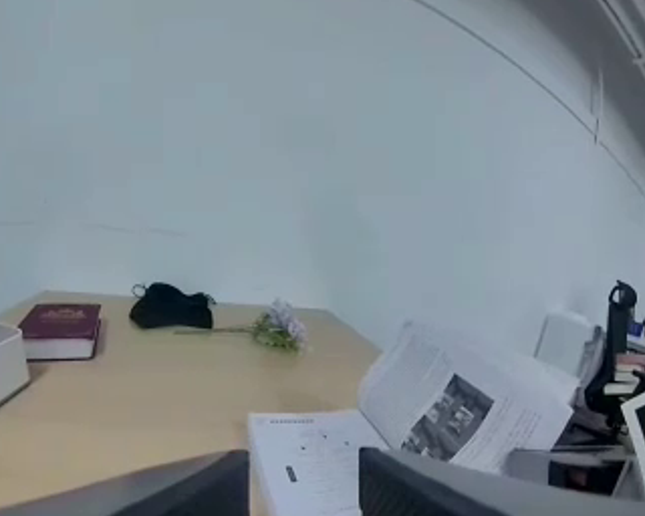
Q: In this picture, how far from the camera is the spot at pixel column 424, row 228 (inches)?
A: 49.1
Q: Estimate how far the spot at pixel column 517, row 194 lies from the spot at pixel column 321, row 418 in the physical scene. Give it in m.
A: 1.581
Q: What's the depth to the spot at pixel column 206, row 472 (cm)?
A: 6.7
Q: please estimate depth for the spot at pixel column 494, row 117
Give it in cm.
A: 135.8
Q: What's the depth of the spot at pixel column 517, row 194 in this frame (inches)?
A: 57.6
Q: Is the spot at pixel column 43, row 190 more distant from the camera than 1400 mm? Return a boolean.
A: false
